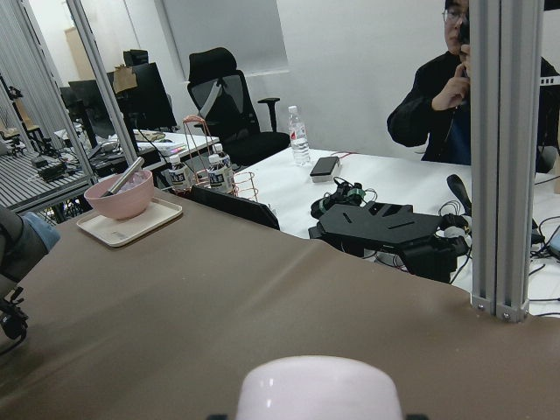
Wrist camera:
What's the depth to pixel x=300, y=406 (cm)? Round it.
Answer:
Around 12 cm.
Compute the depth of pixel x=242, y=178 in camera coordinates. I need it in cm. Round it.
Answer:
Around 160 cm.
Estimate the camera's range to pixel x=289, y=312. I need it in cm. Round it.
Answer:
Around 66 cm.
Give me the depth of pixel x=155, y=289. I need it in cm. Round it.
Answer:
Around 81 cm.
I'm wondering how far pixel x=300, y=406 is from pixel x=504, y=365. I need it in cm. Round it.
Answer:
Around 47 cm.
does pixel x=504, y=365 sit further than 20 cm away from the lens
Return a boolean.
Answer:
True
